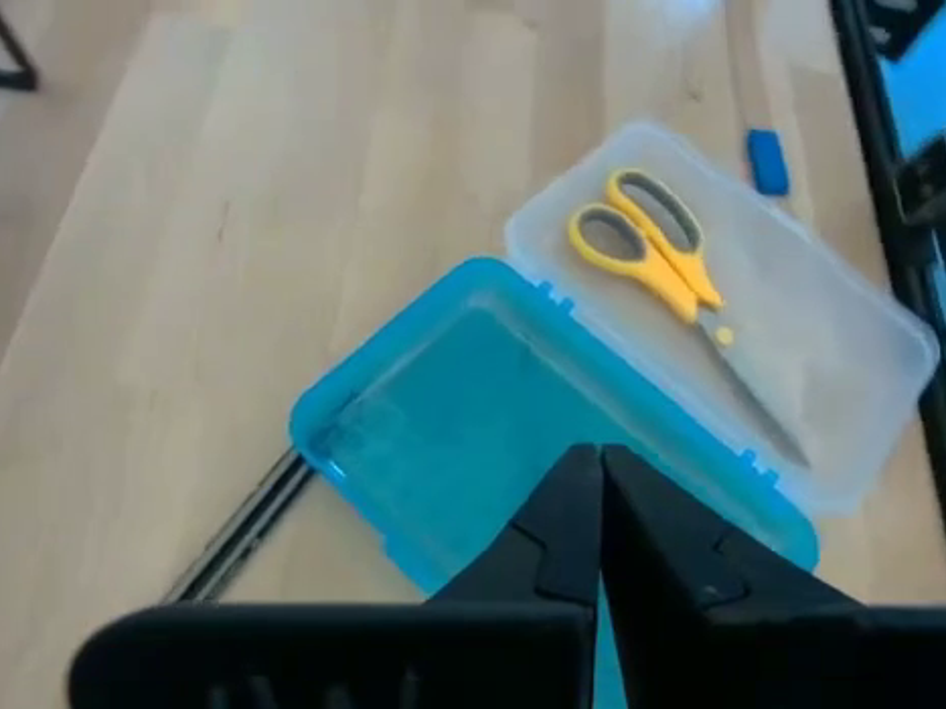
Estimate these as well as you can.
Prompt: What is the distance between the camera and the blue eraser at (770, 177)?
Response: From the lens, the blue eraser at (770, 177) is about 42.4cm away.

